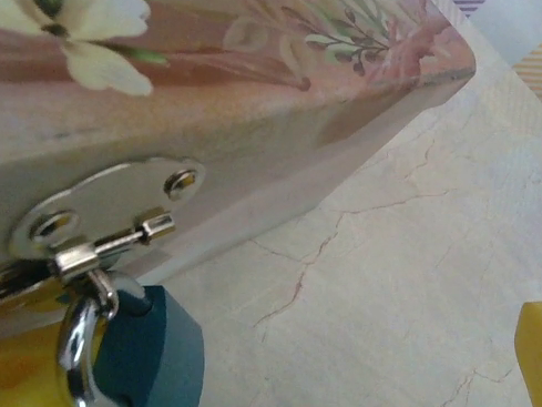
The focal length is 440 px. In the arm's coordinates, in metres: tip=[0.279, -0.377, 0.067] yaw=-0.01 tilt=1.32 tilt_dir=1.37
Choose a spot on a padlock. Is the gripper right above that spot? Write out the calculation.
Padlock: at (154, 360)
Where the gripper would land: (231, 391)
Error right in the image ≈ -0.034 m
Error up in the image ≈ -0.014 m (as if seen from straight overhead; perspective puts the point's pixel above the landing spot)
Image right, in the arm's axes = (cos(yaw), sin(yaw)) = (cos(-0.01), sin(-0.01)) = (1.000, -0.010)
Image up, in the arm's axes = (-sin(yaw), cos(yaw)) = (0.010, 1.000)
Move = error right · image right + error up · image up = -0.034 · (1.000, -0.010) + (-0.014) · (0.010, 1.000) = (-0.034, -0.014) m
Goal = tip + move = (0.279, -0.377) + (-0.034, -0.014) = (0.245, -0.391) m
Distance to move = √((-0.034)² + (-0.014)²) = 0.037 m
Lined up (within 0.02 m)? 0.037 ≥ 0.02, so no
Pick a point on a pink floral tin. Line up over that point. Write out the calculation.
Pink floral tin: at (261, 40)
Where the gripper would land: (231, 391)
Error right in the image ≈ -0.041 m (as if seen from straight overhead; perspective puts the point's pixel right of the landing spot)
Error up in the image ≈ 0.023 m
Image right, in the arm's axes = (cos(yaw), sin(yaw)) = (cos(-0.01), sin(-0.01)) = (1.000, -0.010)
Image up, in the arm's axes = (-sin(yaw), cos(yaw)) = (0.010, 1.000)
Move = error right · image right + error up · image up = -0.041 · (1.000, -0.010) + 0.023 · (0.010, 1.000) = (-0.041, 0.023) m
Goal = tip + move = (0.279, -0.377) + (-0.041, 0.023) = (0.238, -0.354) m
Distance to move = √((-0.041)² + 0.023²) = 0.047 m
Lined up before moving (within 0.02 m)? 0.047 ≥ 0.02, so no
